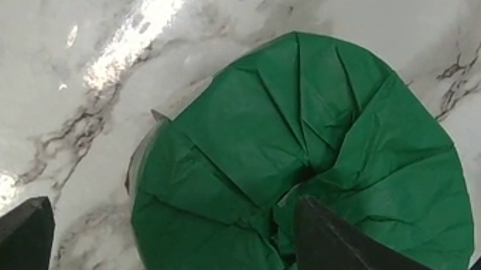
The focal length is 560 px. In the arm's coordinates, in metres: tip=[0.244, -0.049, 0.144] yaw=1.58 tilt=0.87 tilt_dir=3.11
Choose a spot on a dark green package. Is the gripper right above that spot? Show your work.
Dark green package: pixel (307, 116)
Going straight down, the gripper lands at: (170, 204)
Error right in the picture ≈ 0.042 m
Error up in the picture ≈ 0.027 m
Picture right, in the arm's axes = (cos(yaw), sin(yaw)) = (cos(1.58), sin(1.58)) = (-0.009, 1.000)
Picture up, in the arm's axes = (-sin(yaw), cos(yaw)) = (-1.000, -0.009)
Move = error right × picture right + error up × picture up = 0.042 × (-0.009, 1.000) + 0.027 × (-1.000, -0.009) = (-0.027, 0.042) m
New position = tip + move = (0.244, -0.049) + (-0.027, 0.042) = (0.217, -0.007) m
Distance to move = √((-0.027)² + 0.042²) = 0.050 m
Lined up (within 0.02 m)? 0.050 ≥ 0.02, so no
